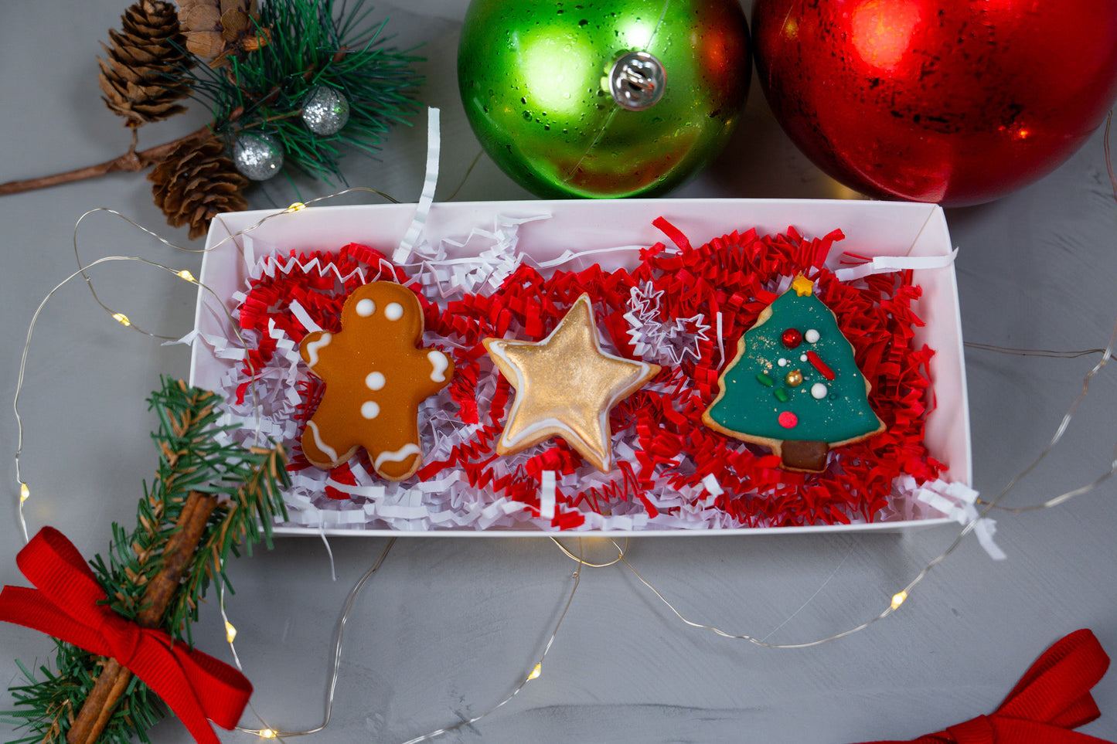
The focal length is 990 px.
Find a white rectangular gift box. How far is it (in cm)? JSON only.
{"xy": [614, 232], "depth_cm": 29.9}
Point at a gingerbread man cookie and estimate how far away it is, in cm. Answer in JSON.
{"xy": [373, 382], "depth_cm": 28.6}
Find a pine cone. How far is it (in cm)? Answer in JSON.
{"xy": [197, 185], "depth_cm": 30.7}
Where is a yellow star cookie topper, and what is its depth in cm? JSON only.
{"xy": [565, 387], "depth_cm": 28.3}
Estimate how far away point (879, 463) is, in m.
0.287
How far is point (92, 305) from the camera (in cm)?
32.7
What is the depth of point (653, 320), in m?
0.298
